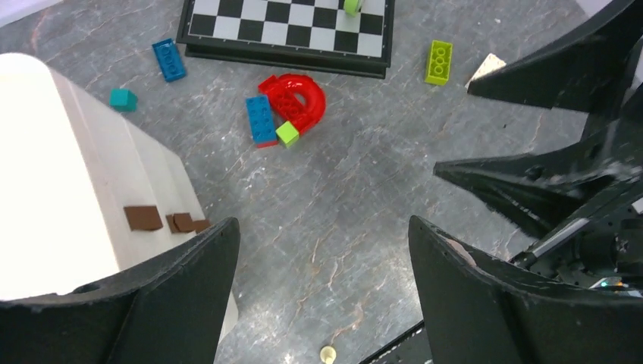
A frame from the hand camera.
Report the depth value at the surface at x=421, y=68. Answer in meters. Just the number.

0.525

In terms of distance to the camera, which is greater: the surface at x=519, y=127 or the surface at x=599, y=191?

surface at x=519, y=127

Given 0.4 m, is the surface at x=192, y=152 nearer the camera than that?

No.

